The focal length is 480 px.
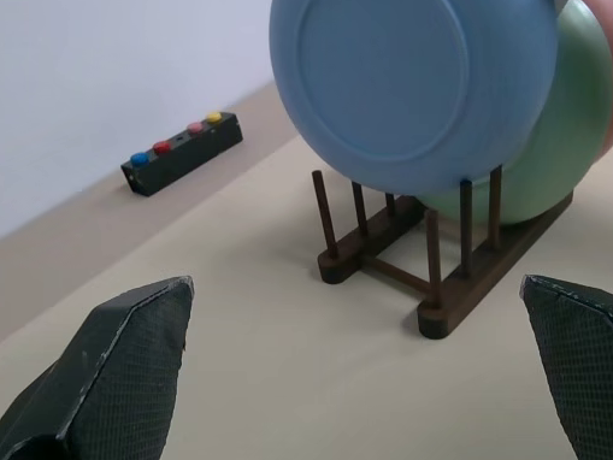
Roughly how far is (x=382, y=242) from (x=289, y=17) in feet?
0.637

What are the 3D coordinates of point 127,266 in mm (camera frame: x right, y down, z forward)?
(-177, 37, 463)

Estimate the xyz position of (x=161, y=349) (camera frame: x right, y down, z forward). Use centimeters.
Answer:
(-2.5, 2.1, 8.2)

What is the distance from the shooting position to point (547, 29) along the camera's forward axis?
23.9 centimetres

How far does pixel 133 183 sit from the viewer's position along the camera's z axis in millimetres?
599

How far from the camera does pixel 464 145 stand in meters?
0.263

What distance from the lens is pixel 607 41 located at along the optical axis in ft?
0.999

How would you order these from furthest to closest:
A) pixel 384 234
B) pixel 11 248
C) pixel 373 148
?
1. pixel 11 248
2. pixel 384 234
3. pixel 373 148

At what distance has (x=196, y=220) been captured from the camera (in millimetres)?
510

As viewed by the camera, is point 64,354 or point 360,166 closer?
point 64,354

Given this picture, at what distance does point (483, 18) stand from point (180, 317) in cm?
20.9

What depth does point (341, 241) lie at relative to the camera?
0.396 metres

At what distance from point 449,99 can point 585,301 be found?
192mm

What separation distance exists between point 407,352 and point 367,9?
206mm

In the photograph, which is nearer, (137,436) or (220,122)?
(137,436)

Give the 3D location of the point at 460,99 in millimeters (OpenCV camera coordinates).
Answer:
(80, -68, 246)

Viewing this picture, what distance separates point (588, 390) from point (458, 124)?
201mm

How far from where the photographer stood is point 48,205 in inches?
23.91

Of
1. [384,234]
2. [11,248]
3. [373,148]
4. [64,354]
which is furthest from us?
[11,248]

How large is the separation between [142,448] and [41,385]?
0.061ft

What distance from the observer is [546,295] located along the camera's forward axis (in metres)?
0.090

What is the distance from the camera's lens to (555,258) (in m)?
0.352

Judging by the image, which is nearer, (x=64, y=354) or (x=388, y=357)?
(x=64, y=354)
